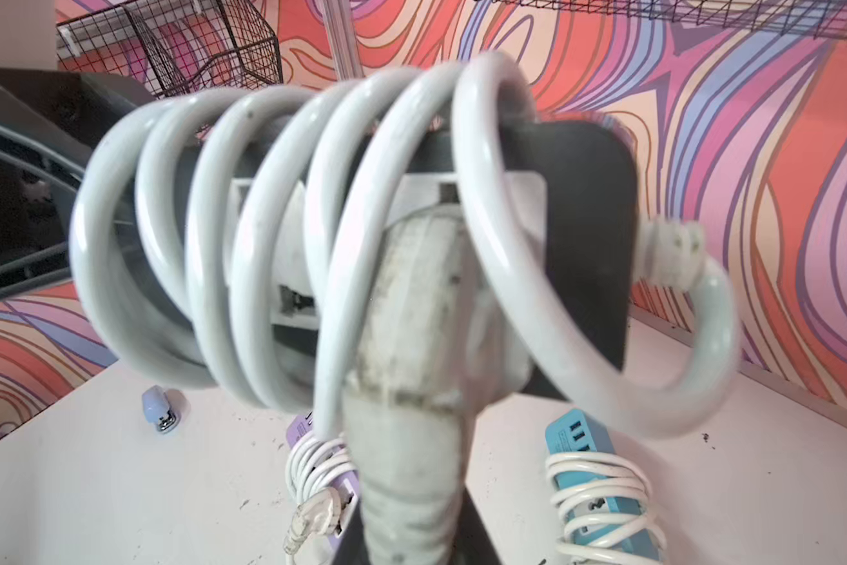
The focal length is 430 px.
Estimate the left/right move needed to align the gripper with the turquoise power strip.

Right by 153 mm.

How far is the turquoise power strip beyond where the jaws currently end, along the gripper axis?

236 mm.

